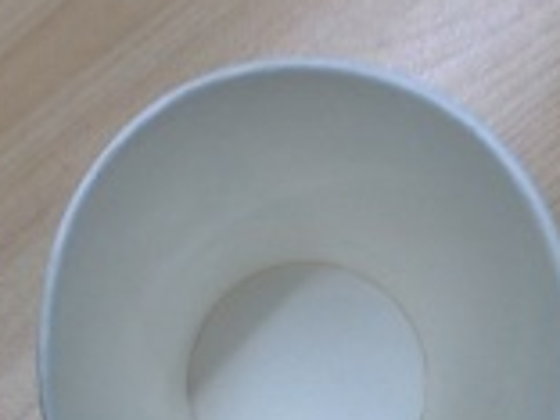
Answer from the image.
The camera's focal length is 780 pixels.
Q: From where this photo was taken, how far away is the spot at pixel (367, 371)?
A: 0.174 m, roughly.
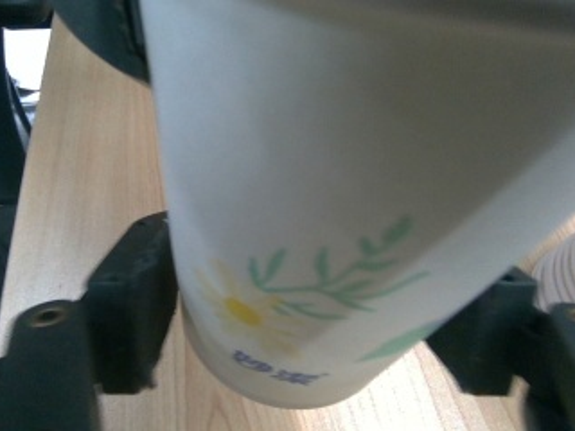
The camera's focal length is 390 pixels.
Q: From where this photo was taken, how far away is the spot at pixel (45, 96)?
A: 0.269 m, roughly.
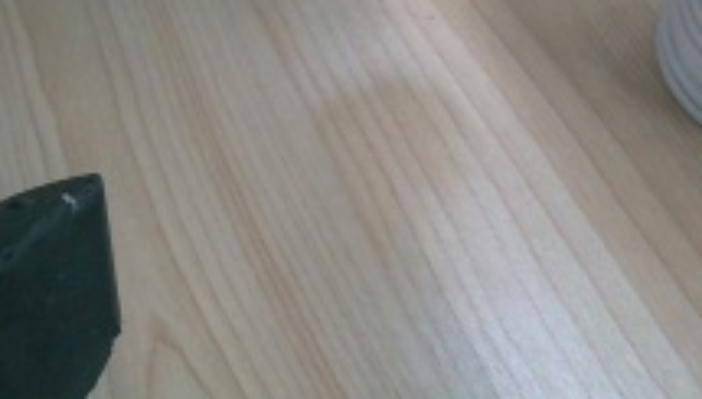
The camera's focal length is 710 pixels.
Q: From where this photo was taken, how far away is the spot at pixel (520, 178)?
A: 0.191 m, roughly.
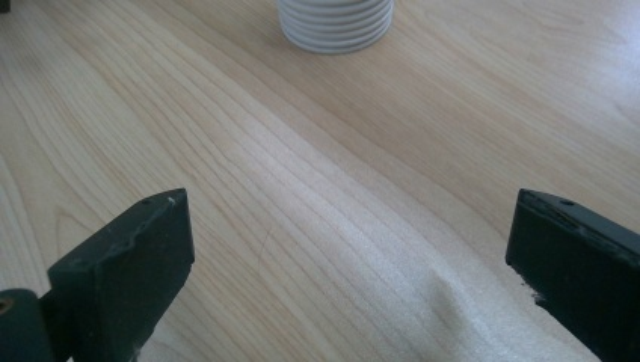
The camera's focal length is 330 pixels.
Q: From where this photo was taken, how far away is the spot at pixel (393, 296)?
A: 0.126 m, roughly.
